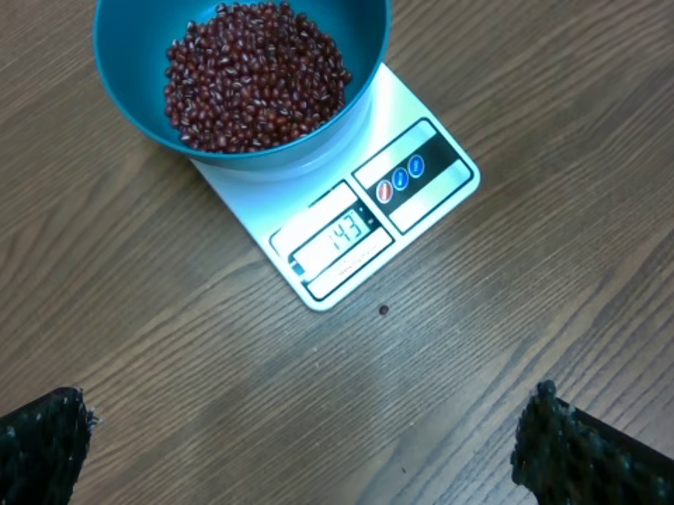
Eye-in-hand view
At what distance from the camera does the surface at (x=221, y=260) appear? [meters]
0.324 meters.
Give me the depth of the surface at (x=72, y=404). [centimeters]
8.8 centimeters.
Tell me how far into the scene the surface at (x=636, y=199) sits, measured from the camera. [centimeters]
33.2 centimeters.
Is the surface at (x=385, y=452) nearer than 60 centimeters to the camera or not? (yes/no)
Yes.
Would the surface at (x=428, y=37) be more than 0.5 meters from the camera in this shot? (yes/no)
No.
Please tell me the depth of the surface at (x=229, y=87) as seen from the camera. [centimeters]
29.2 centimeters.
